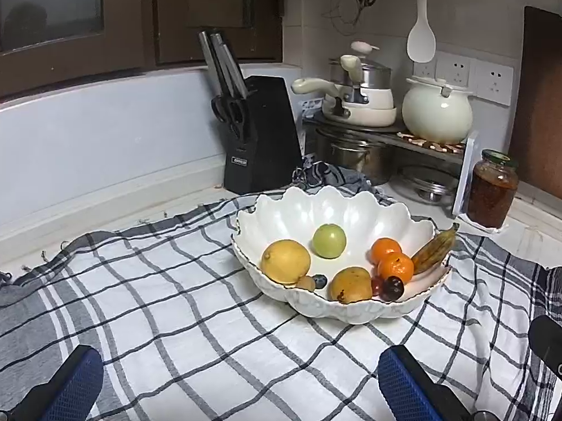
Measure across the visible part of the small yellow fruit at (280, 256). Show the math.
Real span ≈ 5.3 cm
Edge pixels: (269, 245), (301, 276)
Apparent span = √((301 − 269)² + (276 − 245)²) = 45 px
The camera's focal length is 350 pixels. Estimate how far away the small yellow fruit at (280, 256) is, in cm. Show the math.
Depth = focal length × real span / apparent span = 350 × 5.3 / 45 = 41.2 cm
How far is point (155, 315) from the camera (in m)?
0.399
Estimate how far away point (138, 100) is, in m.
0.561
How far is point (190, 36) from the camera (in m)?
0.626
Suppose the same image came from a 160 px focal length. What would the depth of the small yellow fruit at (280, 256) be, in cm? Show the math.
Depth = focal length × real span / apparent span = 160 × 5.3 / 45 = 18.8 cm
